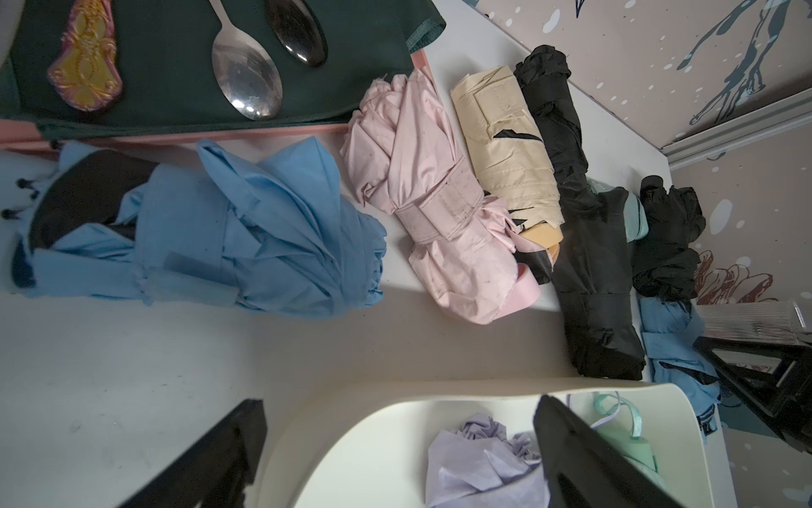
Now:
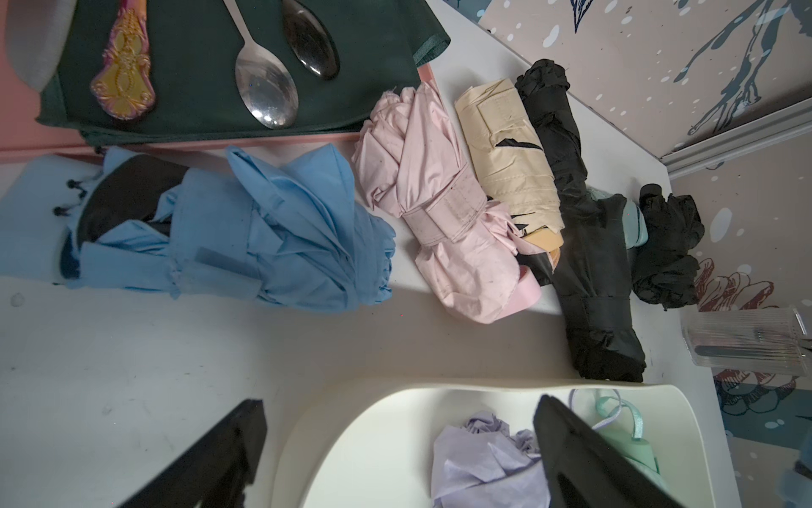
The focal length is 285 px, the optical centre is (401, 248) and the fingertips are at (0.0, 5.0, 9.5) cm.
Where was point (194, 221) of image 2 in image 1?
[162, 223]
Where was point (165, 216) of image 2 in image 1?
[130, 218]
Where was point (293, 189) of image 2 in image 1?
[271, 187]
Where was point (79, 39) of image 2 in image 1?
[34, 21]
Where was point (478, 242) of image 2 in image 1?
[475, 240]
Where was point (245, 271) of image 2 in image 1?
[220, 278]
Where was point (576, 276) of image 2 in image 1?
[575, 273]
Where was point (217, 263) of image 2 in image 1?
[188, 269]
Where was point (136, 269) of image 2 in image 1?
[98, 277]
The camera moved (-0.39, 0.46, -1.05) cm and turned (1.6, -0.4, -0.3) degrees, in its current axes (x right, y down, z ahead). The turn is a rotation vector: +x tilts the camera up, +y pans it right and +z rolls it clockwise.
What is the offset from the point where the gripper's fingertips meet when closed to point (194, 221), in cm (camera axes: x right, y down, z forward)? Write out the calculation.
Same point in image 1: (162, 223)
Lens distortion: small
Corrected for the turn = (162, 223) rotated by (-1.6, 0.4, 0.3) degrees = (166, 230)
Shift in x = 166 - 194 = -28 px
Pixels from centre = 166 - 401 = -235 px
Depth = (focal length × move right - pixels from centre × move ahead) / shift = (285 × (-0.39) - (-235) × (-1.05)) / (-28) = (-111.15 - 246.75) / (-28) = -357.9 / (-28) = 12.8 cm
Right of the camera = (x - centre x) × depth / focal length = (194 - 401) × 12.8 / 285 = -9.3 cm
Down from the camera = (y - centre y) × depth / focal length = (221 - 248) × 12.8 / 285 = -1.2 cm
From the fingertips = (right, down, depth) - fingertips = (-9.3, -1.2, 12.8) - (0.0, 5.0, 9.5) = (-9.3, -6.2, 3.3) cm
Would the fingertips close on that exact spot? no
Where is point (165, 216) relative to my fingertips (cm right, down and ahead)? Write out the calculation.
Same point in image 1: (130, 218)
Lens distortion: small
Corrected for the turn = (130, 218) rotated by (-1.6, 0.4, 0.3) degrees = (135, 225)
Shift in x = 135 - 165 = -30 px
Pixels from centre = 135 - 401 = -266 px
Depth = (focal length × move right - pixels from centre × move ahead) / shift = (285 × (-0.39) - (-266) × (-1.05)) / (-30) = (-111.15 - 279.3) / (-30) = -390.45 / (-30) = 13.0 cm
Right of the camera = (x - centre x) × depth / focal length = (165 - 401) × 13.0 / 285 = -10.8 cm
Down from the camera = (y - centre y) × depth / focal length = (216 - 248) × 13.0 / 285 = -1.5 cm
From the fingertips = (right, down, depth) - fingertips = (-10.8, -1.5, 13.0) - (0.0, 5.0, 9.5) = (-10.8, -6.5, 3.5) cm
Would the fingertips close on that exact spot? no
